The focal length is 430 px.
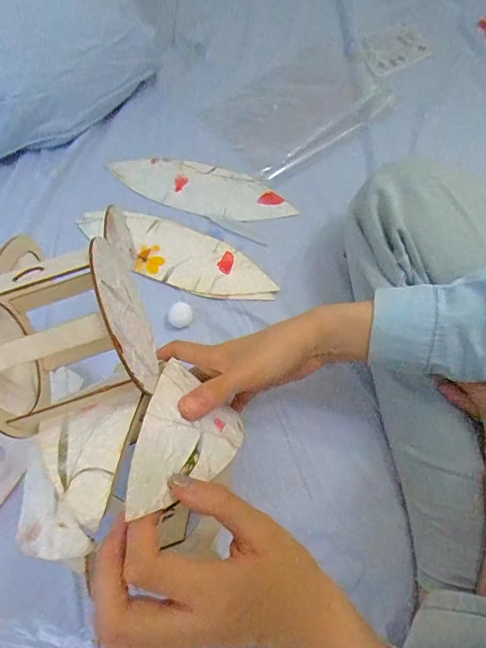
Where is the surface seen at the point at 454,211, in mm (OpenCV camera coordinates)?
(199, -105, 401)

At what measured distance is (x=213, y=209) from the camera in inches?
22.91

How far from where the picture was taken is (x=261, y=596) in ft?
0.781

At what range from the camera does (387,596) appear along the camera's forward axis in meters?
0.405

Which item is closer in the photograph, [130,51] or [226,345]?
[226,345]

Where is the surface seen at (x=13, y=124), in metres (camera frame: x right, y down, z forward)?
(-0.315, -0.274, 0.587)

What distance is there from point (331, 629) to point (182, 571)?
10.1 cm

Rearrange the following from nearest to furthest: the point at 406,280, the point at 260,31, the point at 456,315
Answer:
the point at 456,315, the point at 406,280, the point at 260,31

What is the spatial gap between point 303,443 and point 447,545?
157 mm

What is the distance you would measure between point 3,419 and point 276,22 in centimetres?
103.0

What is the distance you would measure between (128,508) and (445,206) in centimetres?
37.2

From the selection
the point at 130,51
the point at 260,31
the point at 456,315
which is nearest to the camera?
the point at 456,315

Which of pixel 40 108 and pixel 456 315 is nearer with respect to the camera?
pixel 456 315

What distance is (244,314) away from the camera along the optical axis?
517 millimetres

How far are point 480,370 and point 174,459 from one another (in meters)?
0.247

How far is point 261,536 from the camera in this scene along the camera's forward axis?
0.835 feet

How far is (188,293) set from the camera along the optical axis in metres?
0.529

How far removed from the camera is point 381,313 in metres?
0.350

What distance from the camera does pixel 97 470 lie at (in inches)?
9.87

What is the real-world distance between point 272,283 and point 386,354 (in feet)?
0.673

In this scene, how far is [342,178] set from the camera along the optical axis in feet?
1.911

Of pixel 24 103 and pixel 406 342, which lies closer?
pixel 406 342

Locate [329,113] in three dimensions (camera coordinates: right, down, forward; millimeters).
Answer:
(130, -315, 641)
